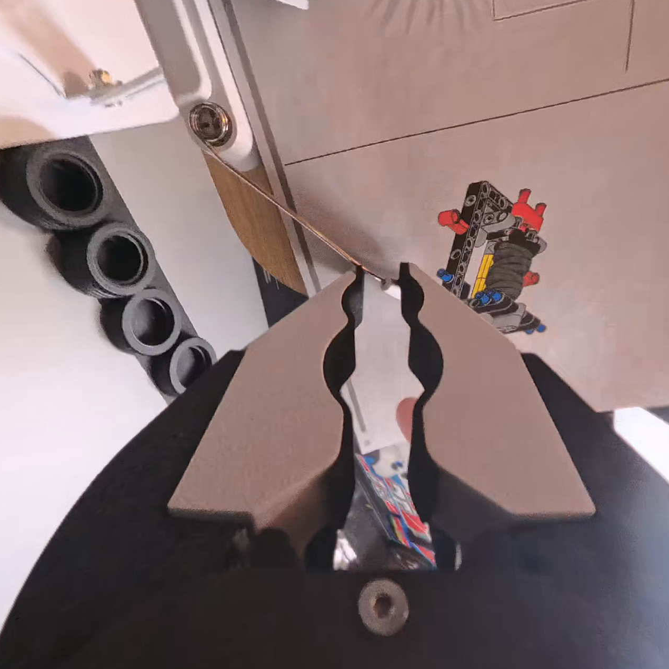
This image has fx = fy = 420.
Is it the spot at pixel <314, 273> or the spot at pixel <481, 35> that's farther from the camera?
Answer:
The spot at pixel <314, 273>
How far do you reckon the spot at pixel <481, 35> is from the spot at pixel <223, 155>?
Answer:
About 3.1 inches
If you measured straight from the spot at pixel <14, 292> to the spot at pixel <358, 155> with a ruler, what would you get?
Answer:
About 7.9 inches
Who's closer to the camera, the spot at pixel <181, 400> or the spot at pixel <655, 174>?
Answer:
The spot at pixel <181, 400>
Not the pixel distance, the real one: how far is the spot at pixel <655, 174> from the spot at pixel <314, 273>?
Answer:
About 4.6 inches
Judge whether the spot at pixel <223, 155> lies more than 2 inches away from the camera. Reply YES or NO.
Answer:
YES
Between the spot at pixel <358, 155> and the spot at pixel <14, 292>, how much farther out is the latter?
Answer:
About 4.3 inches
